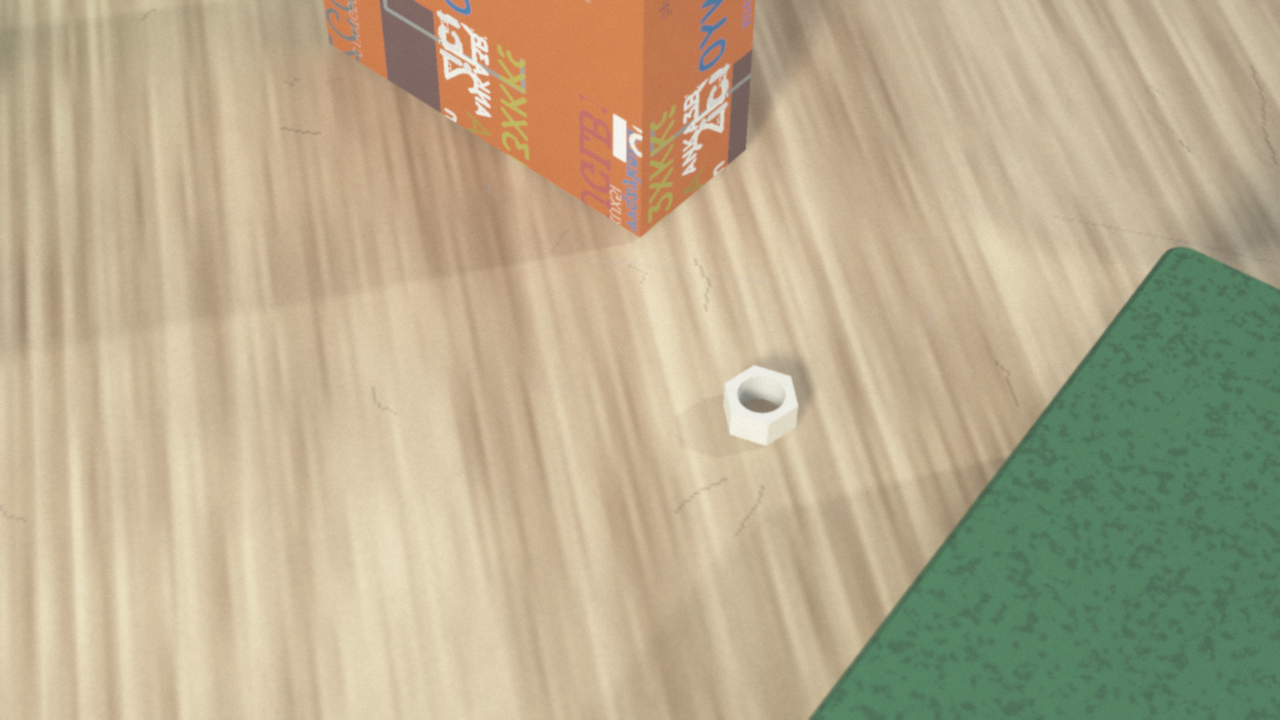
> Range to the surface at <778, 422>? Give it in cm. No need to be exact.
31 cm
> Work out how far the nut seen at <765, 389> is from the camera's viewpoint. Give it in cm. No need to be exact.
32 cm
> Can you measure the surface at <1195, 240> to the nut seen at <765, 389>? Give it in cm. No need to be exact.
8 cm
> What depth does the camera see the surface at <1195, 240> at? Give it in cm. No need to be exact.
34 cm
